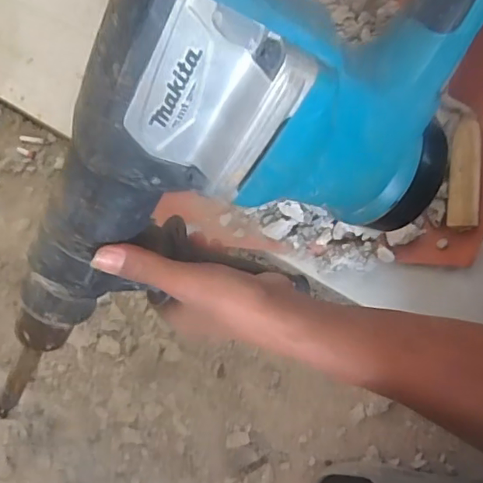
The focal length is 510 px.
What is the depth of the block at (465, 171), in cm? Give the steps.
Edges: (467, 113), (462, 230)
Physical size ≈ 13.4 cm
Apparent size = √((467 - 462)² + (230 - 113)²) = 117 px
Depth = focal length × physical size / apparent size = 510 × 13.4 / 117 = 58.4 cm
